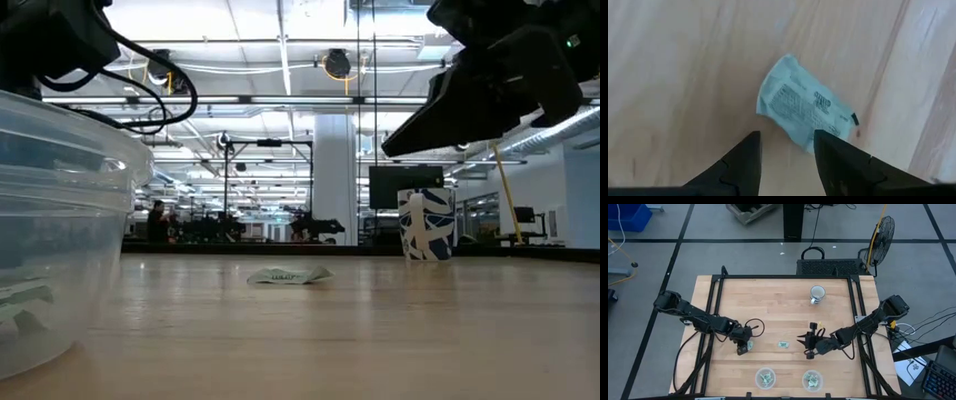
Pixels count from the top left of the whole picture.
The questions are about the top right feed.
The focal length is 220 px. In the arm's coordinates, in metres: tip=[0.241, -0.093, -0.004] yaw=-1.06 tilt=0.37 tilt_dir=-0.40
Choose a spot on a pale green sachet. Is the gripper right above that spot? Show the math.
Pale green sachet: at (806, 112)
Where the gripper would land: (781, 133)
Gap right in the picture ≈ 0.014 m
Gap up in the picture ≈ 0.011 m
Picture right, in the arm's axes = (cos(yaw), sin(yaw)) = (cos(-1.06), sin(-1.06)) = (0.489, -0.872)
Picture up, in the arm's axes = (-sin(yaw), cos(yaw)) = (0.872, 0.489)
Move = gap right × picture right + gap up × picture up = 0.014 × (0.489, -0.872) + 0.011 × (0.872, 0.489) = (0.016, -0.007) m
New position = tip + move = (0.241, -0.093) + (0.016, -0.007) = (0.257, -0.100) m
Length of the move = √(0.016² + (-0.007)²) = 0.017 m
Lined up (within 0.02 m)? 0.017 < 0.02, so yes
